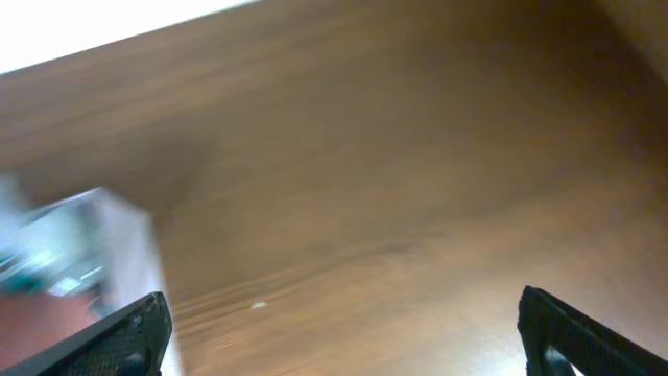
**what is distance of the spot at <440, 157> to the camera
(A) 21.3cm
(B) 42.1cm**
(B)

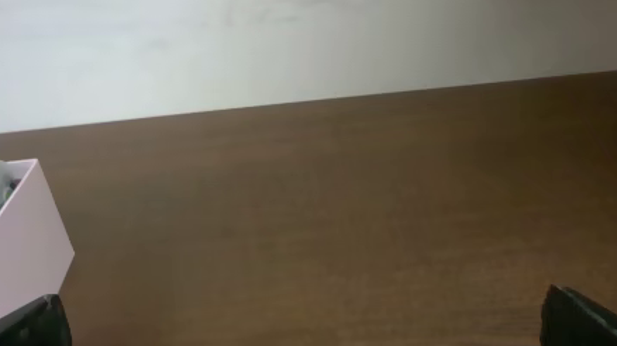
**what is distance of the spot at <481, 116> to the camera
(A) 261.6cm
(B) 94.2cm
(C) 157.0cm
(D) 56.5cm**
(D)

